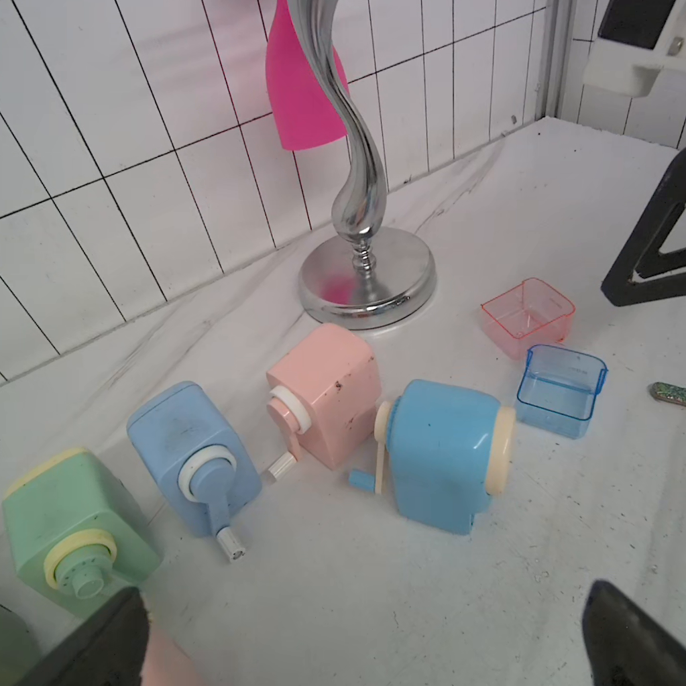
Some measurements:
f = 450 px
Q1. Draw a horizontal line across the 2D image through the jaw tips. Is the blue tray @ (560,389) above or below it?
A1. Above.

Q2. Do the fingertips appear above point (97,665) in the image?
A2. Yes.

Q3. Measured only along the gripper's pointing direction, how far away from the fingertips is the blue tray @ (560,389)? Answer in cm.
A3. About 23.5 cm.

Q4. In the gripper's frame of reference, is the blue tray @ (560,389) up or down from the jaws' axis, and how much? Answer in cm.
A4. 9.8 cm down.

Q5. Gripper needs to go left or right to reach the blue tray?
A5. Right.

